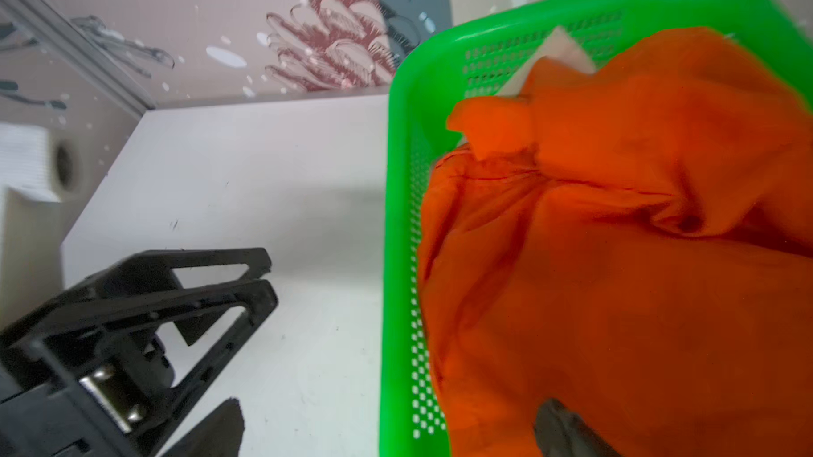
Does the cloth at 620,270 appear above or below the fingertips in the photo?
Above.
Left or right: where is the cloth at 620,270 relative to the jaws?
Right.
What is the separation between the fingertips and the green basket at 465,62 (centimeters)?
29 centimeters.
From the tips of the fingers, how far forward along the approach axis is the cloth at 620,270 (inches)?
3 inches.
